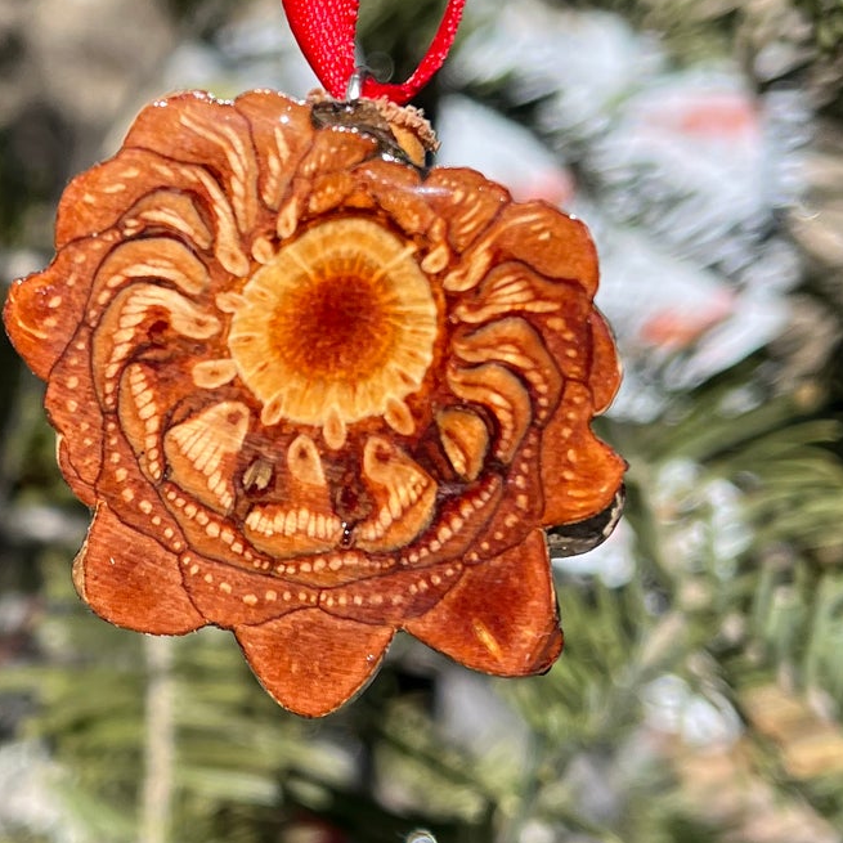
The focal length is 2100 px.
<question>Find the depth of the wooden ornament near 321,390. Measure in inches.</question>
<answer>7.2</answer>
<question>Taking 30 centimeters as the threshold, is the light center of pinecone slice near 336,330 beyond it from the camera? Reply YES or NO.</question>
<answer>NO</answer>
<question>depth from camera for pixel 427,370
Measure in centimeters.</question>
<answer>18.1</answer>
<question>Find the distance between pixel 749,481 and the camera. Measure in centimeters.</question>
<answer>26.0</answer>
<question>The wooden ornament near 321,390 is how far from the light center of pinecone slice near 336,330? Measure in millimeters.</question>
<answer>5</answer>
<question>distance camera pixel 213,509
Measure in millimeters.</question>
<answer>185</answer>
